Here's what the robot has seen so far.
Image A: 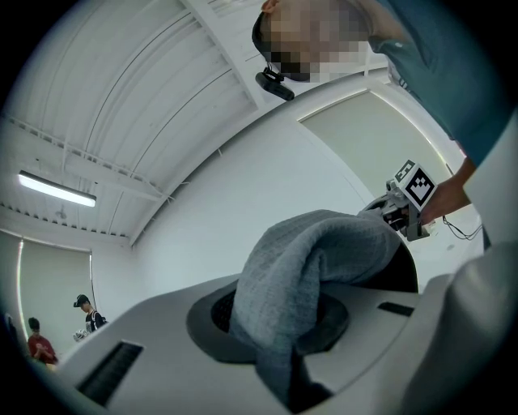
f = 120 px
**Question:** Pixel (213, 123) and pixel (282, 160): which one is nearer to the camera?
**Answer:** Pixel (282, 160).

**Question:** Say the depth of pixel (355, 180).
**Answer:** ~0.85m.

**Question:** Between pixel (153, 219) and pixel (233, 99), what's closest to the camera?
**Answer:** Pixel (233, 99).

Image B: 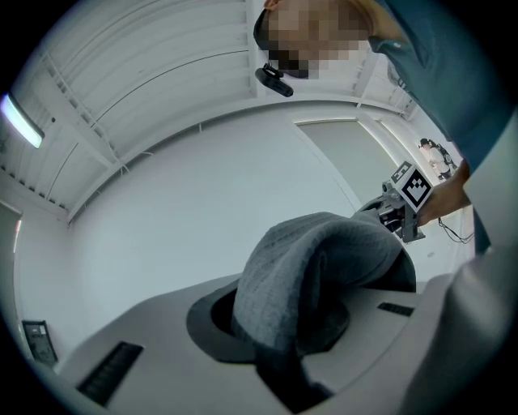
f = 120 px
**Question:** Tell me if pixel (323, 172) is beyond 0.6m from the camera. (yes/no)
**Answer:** Yes.

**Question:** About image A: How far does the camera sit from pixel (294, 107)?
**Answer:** ~1.27m.

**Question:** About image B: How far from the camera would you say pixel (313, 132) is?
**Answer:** ~1.24m.

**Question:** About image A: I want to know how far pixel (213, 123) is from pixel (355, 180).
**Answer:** ~1.74m.

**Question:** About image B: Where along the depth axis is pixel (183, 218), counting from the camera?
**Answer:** ~0.82m.

